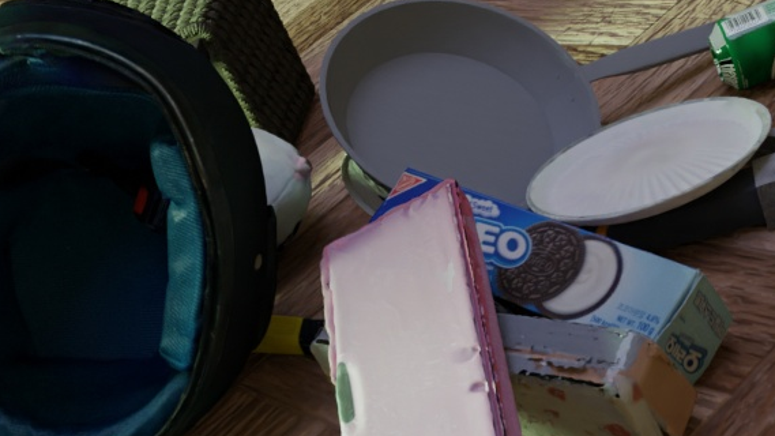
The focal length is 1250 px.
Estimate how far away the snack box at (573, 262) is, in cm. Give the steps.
Edges: (387, 198), (725, 338)
Real span ~ 21.0 cm
Span in pixels = sqrt((725 - 387)**2 + (338 - 198)**2) = 366 px
Depth = focal length * real span / span in pixels = 1250 * 21.0 / 366 = 71.7 cm
